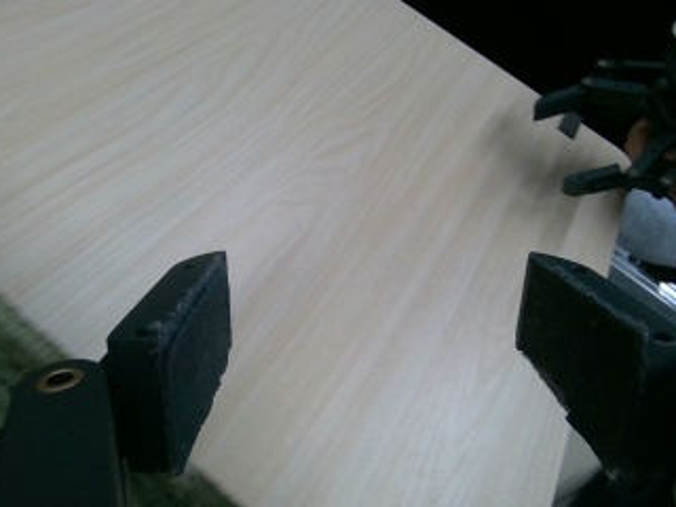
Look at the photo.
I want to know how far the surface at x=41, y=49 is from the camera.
Roughly 33.1 cm from the viewpoint.
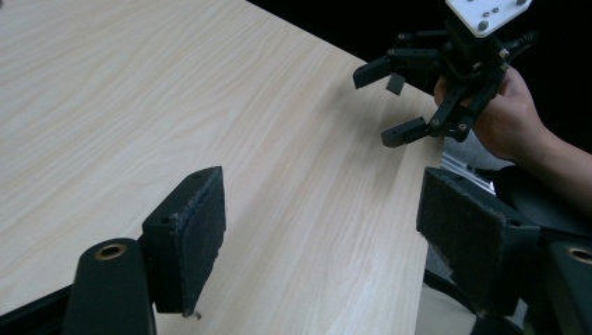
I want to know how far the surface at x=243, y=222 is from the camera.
Roughly 24.6 cm from the viewpoint.
